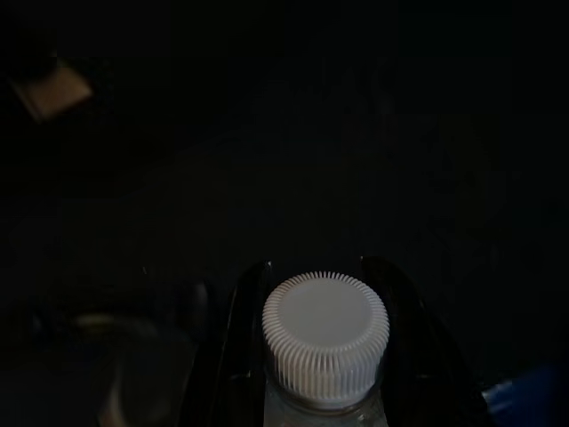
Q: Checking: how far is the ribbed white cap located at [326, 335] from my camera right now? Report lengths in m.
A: About 0.072 m
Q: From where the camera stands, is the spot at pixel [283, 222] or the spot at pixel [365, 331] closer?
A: The spot at pixel [365, 331]
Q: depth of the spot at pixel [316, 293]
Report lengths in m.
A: About 0.080 m
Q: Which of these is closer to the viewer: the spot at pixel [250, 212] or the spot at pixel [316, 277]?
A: The spot at pixel [316, 277]
